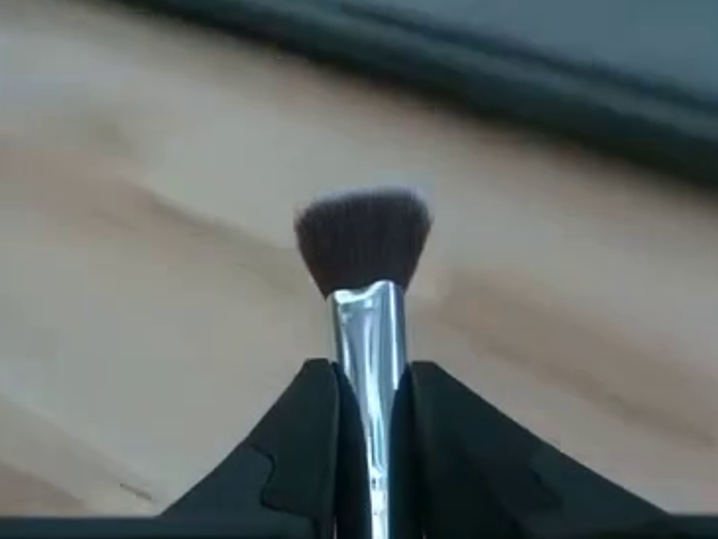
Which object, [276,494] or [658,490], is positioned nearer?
[276,494]

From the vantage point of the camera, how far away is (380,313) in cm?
10.1

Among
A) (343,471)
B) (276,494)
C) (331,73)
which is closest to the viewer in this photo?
(276,494)

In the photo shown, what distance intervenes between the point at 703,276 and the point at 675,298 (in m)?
0.016

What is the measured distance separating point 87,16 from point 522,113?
0.696 ft

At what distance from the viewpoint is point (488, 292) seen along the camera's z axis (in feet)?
0.717

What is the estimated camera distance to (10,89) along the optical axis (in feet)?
0.875

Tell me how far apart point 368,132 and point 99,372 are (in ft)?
0.470

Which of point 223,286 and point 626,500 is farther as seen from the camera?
point 223,286

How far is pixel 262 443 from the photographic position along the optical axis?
7.4 cm

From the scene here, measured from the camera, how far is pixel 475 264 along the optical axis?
0.226 m

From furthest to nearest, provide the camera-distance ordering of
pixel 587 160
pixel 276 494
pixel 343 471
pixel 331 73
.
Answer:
pixel 331 73
pixel 587 160
pixel 343 471
pixel 276 494

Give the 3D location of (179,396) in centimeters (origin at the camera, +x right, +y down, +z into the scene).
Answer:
(-5.3, 3.8, 18.6)

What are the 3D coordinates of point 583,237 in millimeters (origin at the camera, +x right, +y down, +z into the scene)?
(80, -12, 237)

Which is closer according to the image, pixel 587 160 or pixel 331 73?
pixel 587 160

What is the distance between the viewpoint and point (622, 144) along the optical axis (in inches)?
10.02

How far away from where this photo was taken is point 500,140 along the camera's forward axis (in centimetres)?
26.7

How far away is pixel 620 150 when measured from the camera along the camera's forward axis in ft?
0.848

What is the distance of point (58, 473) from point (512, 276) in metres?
0.155

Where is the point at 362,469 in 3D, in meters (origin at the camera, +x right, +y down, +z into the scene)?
(0.000, 0.027, 0.087)

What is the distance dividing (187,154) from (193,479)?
0.132 metres

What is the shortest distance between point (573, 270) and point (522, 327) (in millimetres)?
33

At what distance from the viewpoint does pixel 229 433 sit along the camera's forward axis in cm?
18.0
